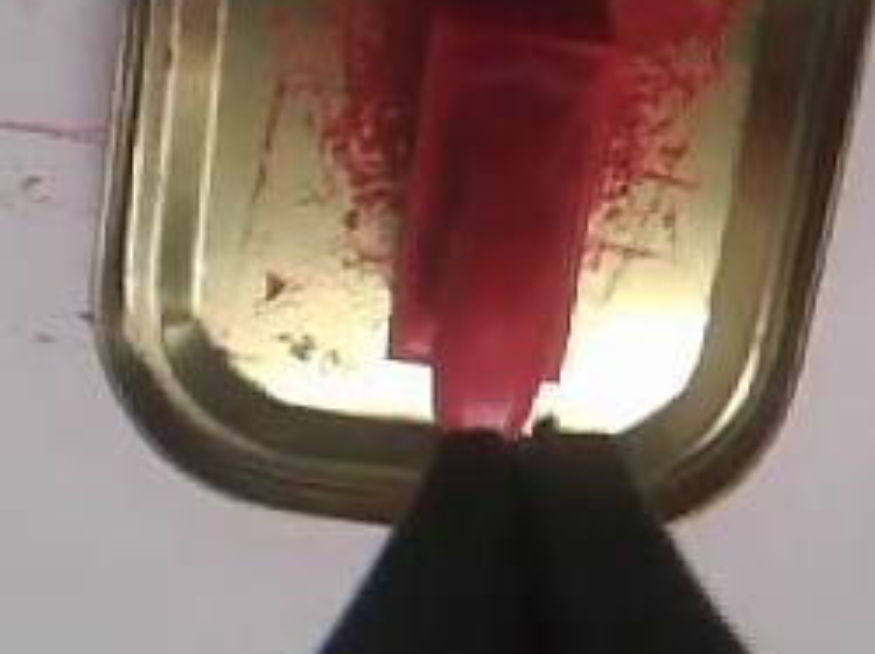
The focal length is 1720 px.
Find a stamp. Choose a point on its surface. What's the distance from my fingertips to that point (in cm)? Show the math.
Where the fingertips would meet: at (523, 555), depth ≈ 12.0 cm
Stamp: at (505, 211), depth ≈ 19.2 cm
Forward = object depth - fingertip depth = 19.2 - 12.0 = 7.2 cm
Right of the fingertips ≈ -0.1 cm
Down from the fingertips ≈ -1.9 cm
Total distance = sqrt(forward^2 + right^2 + down^2) = sqrt(7.2^2 + (-0.1)^2 + (-1.9)^2) = 7.4 cm
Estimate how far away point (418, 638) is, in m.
0.087
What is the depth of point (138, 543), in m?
0.221
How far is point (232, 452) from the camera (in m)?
0.214
